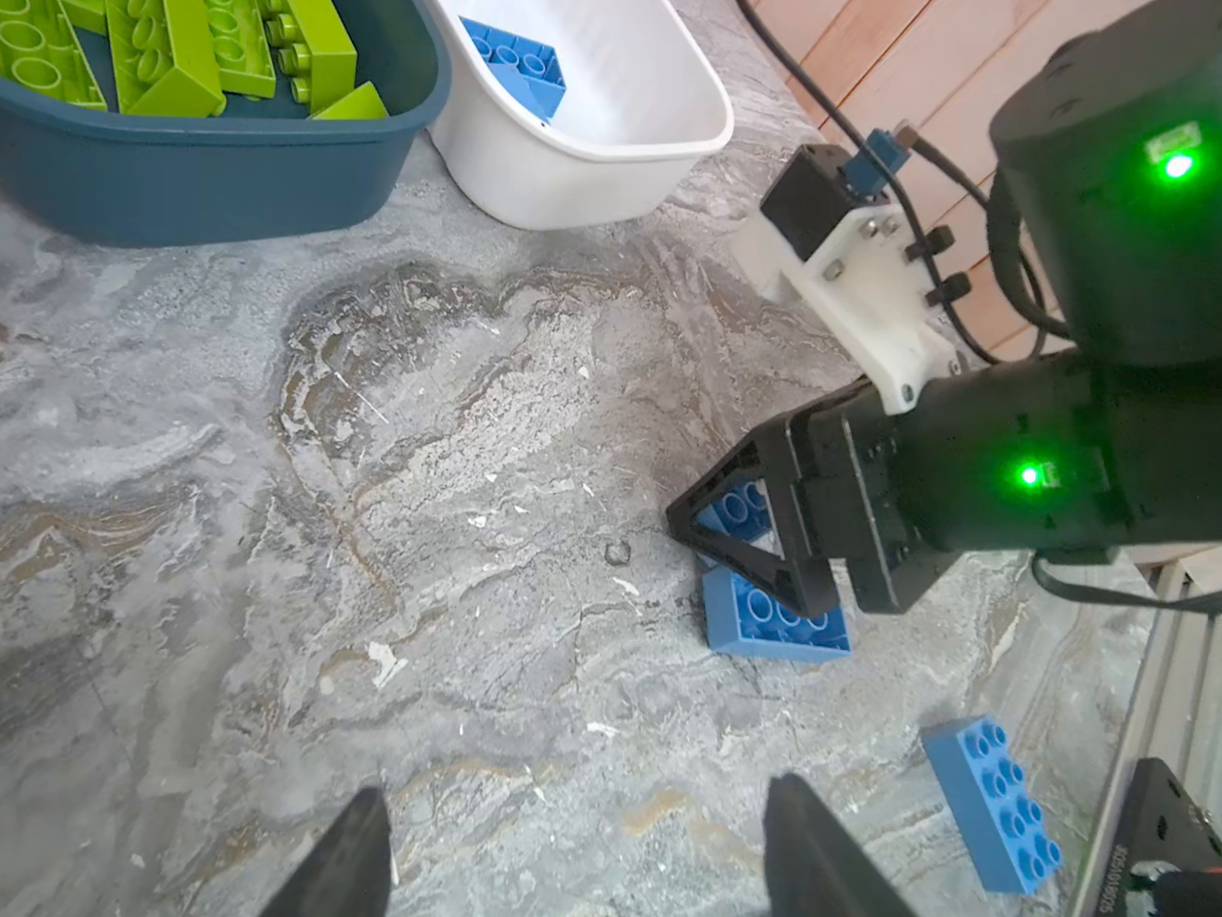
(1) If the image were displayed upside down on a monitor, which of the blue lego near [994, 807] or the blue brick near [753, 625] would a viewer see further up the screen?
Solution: the blue lego
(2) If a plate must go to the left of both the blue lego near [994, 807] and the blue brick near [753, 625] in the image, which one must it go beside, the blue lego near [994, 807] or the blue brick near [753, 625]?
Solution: the blue brick
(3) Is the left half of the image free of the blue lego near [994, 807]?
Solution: yes
